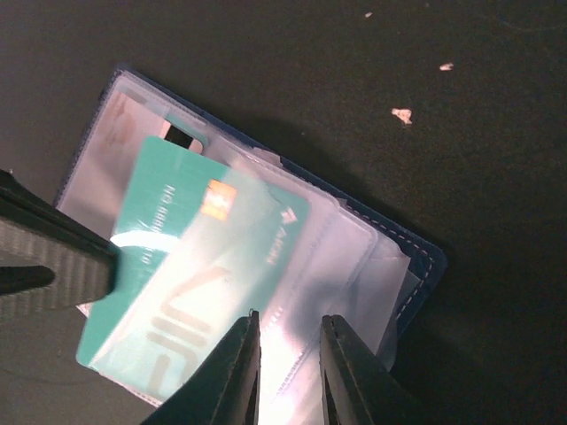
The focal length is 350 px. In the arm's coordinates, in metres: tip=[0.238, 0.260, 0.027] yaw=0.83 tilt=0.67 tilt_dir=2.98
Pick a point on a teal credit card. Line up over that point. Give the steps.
Teal credit card: at (169, 230)
Where the gripper would land: (299, 328)
Offset right in the picture ~ -0.037 m
Offset up in the picture ~ 0.029 m
Picture right, in the arm's axes = (cos(yaw), sin(yaw)) = (cos(0.83), sin(0.83)) = (0.675, 0.738)
Picture up, in the arm's axes = (-sin(yaw), cos(yaw)) = (-0.738, 0.675)
Move = offset right * picture right + offset up * picture up = -0.037 * (0.675, 0.738) + 0.029 * (-0.738, 0.675) = (-0.046, -0.008) m
Goal = tip + move = (0.238, 0.260) + (-0.046, -0.008) = (0.192, 0.252) m
Length of the move = sqrt((-0.046)**2 + (-0.008)**2) = 0.047 m
Lined up before moving (within 0.02 m)? 0.047 >= 0.02, so no
